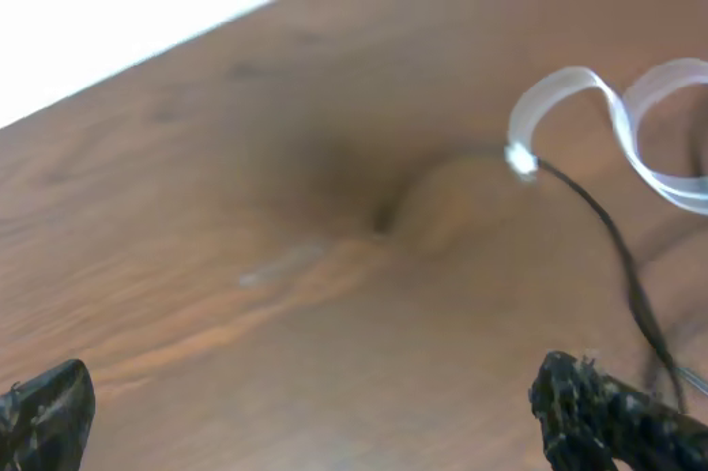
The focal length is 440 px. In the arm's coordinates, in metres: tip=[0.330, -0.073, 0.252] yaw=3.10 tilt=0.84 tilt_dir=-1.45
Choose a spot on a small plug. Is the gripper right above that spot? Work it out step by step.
Small plug: pixel (520, 162)
Going straight down, the gripper lands at: (366, 420)
Error right in the picture ≈ 0.146 m
Error up in the picture ≈ 0.212 m
Picture right, in the arm's axes = (cos(yaw), sin(yaw)) = (cos(3.10), sin(3.10)) = (-0.999, 0.042)
Picture up, in the arm's axes = (-sin(yaw), cos(yaw)) = (-0.042, -0.999)
Move = error right × picture right + error up × picture up = 0.146 × (-0.999, 0.042) + 0.212 × (-0.042, -0.999) = (-0.155, -0.206) m
Goal = tip + move = (0.330, -0.073) + (-0.155, -0.206) = (0.175, -0.279) m
Distance to move = √((-0.155)² + (-0.206)²) = 0.258 m
Lined up (within 0.02 m)? 0.258 ≥ 0.02, so no
